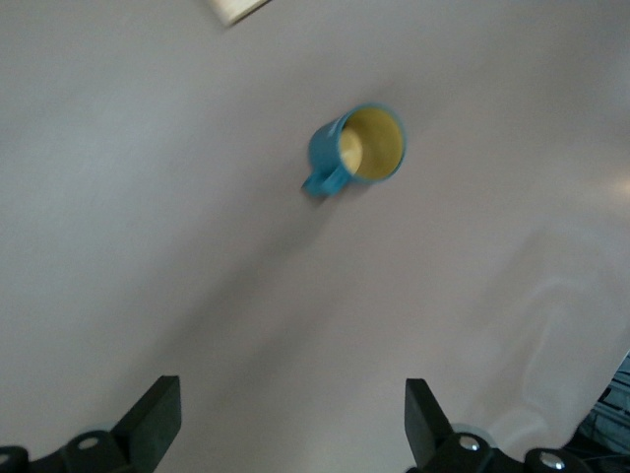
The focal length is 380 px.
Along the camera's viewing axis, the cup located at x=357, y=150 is 47.0 cm out.
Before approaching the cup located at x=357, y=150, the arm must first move 5.9 cm right and 14.6 cm up.
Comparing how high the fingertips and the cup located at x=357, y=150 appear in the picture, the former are lower.
